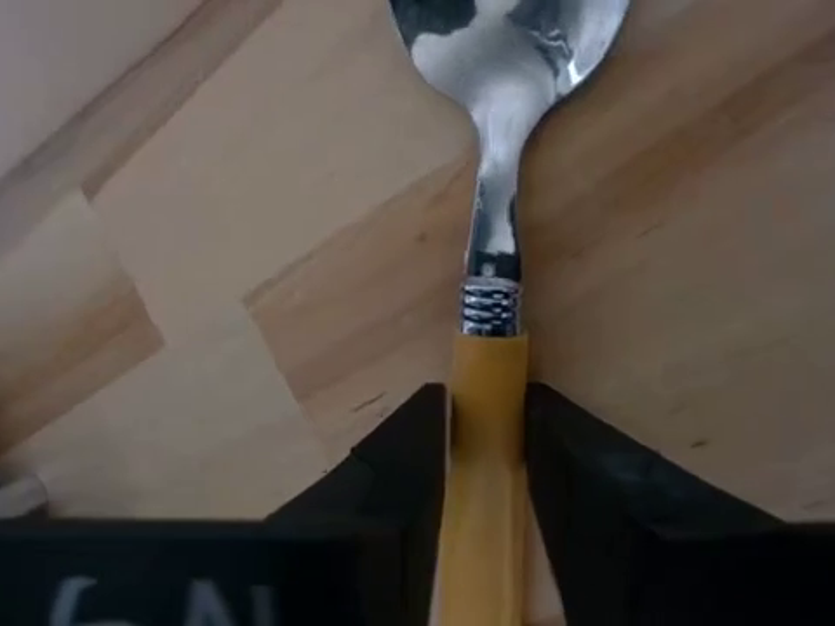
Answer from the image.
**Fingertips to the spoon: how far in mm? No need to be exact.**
65

